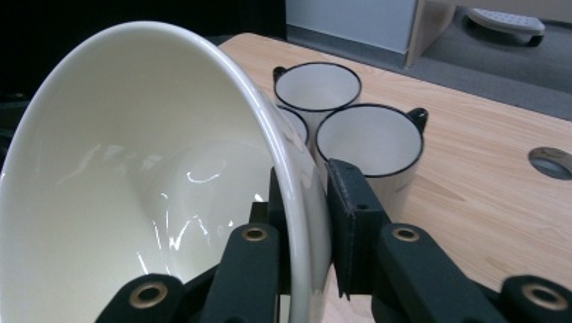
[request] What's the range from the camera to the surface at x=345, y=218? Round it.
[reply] Depth: 7 cm.
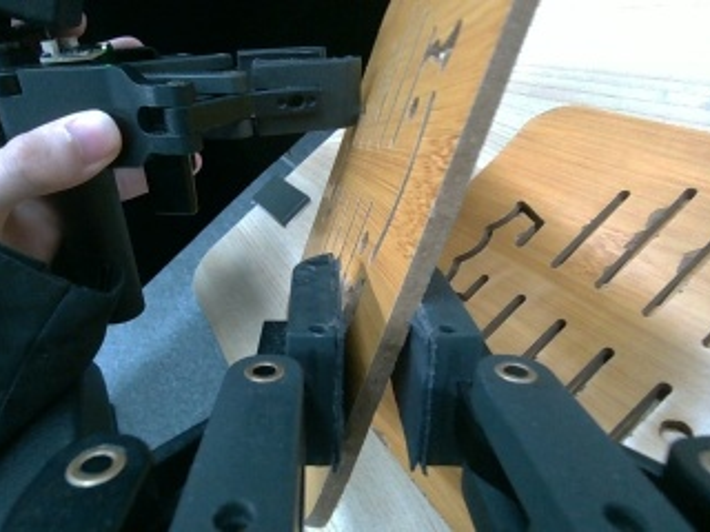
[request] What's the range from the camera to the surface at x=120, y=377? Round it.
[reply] Depth: 134 cm.
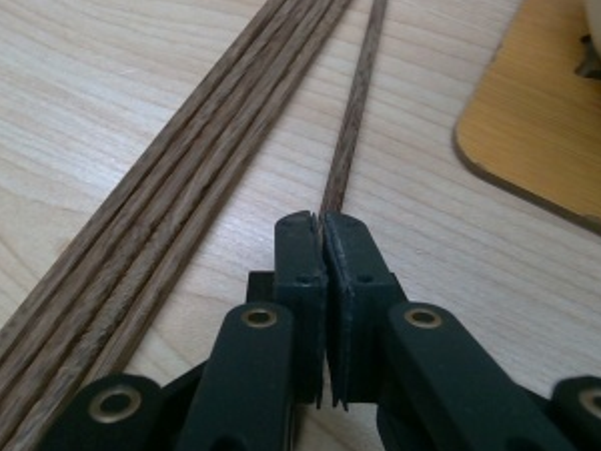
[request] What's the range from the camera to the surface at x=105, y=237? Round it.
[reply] Depth: 12 cm.
